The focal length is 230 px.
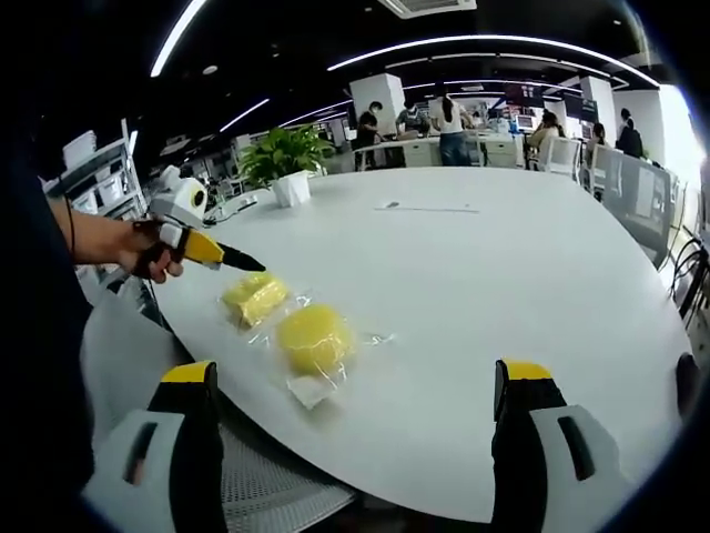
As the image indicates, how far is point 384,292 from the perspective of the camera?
1.084ft

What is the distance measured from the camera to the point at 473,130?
2.206 m

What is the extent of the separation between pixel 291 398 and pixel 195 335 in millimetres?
233

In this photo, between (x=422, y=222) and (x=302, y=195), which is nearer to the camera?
(x=422, y=222)

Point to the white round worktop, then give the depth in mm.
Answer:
(477,289), 291 mm

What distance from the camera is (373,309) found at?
0.305 m

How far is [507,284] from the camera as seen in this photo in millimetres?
282

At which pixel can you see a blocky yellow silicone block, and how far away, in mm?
[254, 298], 327 mm

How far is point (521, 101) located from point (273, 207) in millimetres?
3156

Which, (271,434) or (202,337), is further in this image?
(202,337)

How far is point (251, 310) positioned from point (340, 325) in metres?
0.160

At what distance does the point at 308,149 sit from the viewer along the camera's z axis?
0.820 meters

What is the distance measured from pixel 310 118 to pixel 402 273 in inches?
252.79

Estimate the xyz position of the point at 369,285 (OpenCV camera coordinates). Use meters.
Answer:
(0.020, 0.035, 0.352)

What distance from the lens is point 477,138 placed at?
2.267 meters

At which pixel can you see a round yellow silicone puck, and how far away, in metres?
(314, 338), 0.223 metres

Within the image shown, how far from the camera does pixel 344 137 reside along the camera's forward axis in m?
5.479

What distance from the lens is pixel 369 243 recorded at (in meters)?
0.481

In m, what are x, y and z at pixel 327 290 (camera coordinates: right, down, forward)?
(-0.045, 0.043, 0.365)

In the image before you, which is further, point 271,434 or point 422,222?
point 422,222
